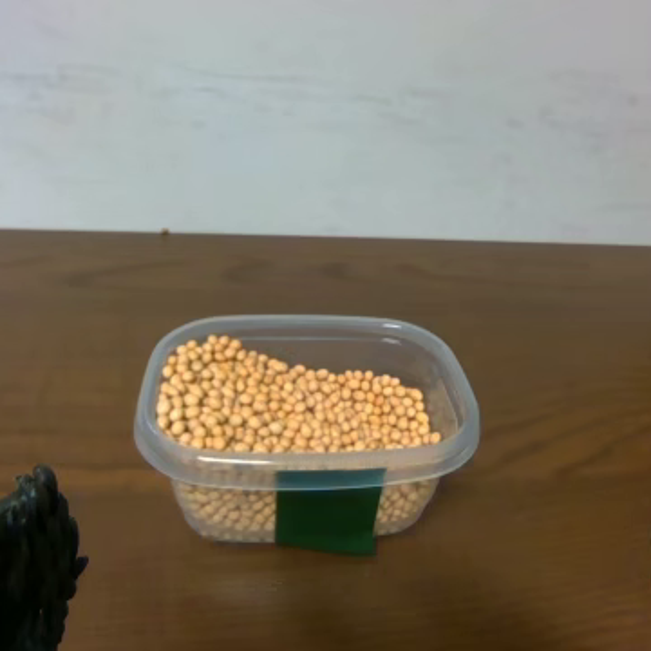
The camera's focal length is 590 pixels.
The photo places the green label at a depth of 26.4 centimetres.
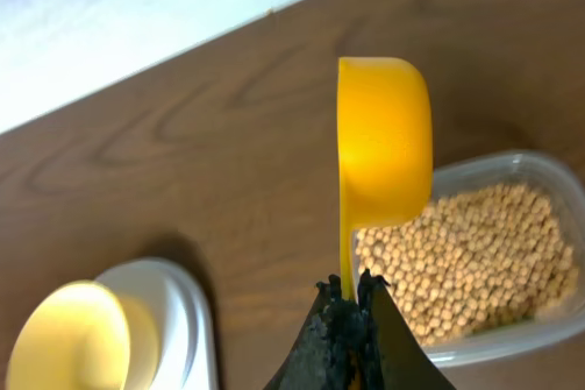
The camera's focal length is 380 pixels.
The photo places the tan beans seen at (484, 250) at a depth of 26.6 centimetres.
